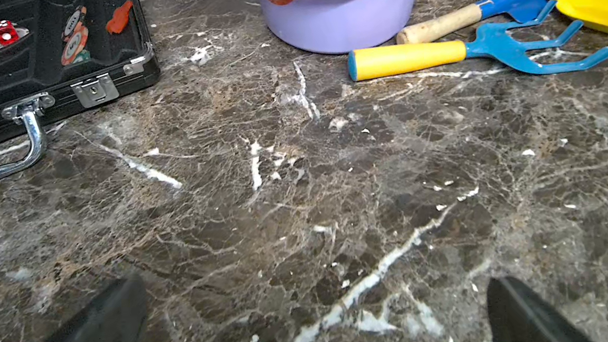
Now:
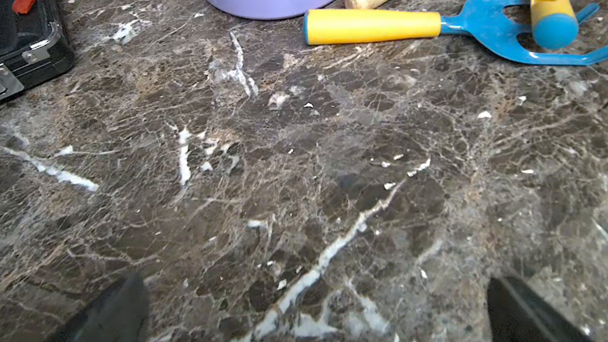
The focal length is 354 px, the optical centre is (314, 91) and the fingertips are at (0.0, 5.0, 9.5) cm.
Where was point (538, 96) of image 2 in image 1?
[579, 140]
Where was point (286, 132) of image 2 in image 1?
[345, 152]
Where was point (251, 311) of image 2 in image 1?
[318, 304]
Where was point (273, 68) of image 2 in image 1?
[333, 96]
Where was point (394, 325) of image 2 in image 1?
[448, 329]
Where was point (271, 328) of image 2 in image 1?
[337, 320]
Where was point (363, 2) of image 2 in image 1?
[414, 39]
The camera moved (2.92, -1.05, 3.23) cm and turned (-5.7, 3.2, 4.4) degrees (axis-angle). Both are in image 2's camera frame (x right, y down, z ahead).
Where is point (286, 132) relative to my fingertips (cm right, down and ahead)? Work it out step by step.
Same point in image 1: (345, 152)
Lens distortion: small
Corrected for the turn = (345, 152) rotated by (5.7, -3.2, -4.4) degrees = (328, 114)
Parallax in x = 328 - 286 = 42 px
Pixels from centre = 328 - 314 = 14 px
Depth = (focal length · move right - pixels from centre · move ahead) / parallax = (354 · 2.92 - 14 · 3.23) / 42 = (1033.68 - 45.22) / 42 = 988.46 / 42 = 23.5 cm
Right of the camera ≈ -1.9 cm
Down from the camera ≈ 2.5 cm
From the fingertips = (right, down, depth) - fingertips = (-1.9, 2.5, 23.5) - (0.0, 5.0, 9.5) = (-1.9, -2.5, 14.0) cm
Between the fingers? no
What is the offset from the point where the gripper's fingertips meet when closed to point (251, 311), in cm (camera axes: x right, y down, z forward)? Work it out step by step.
Same point in image 1: (318, 304)
Lens distortion: small
Corrected for the turn = (318, 304) rotated by (5.7, -3.2, -4.4) degrees = (313, 258)
Parallax in x = 313 - 251 = 62 px
Pixels from centre = 313 - 314 = -1 px
Depth = (focal length · move right - pixels from centre · move ahead) / parallax = (354 · 2.92 - (-1) · 3.23) / 62 = (1033.68 - (-3.23)) / 62 = 1036.91 / 62 = 16.7 cm
Right of the camera ≈ -3.0 cm
Down from the camera ≈ 9.8 cm
From the fingertips = (right, down, depth) - fingertips = (-3.0, 9.8, 16.7) - (0.0, 5.0, 9.5) = (-3.0, 4.8, 7.2) cm
Between the fingers? no
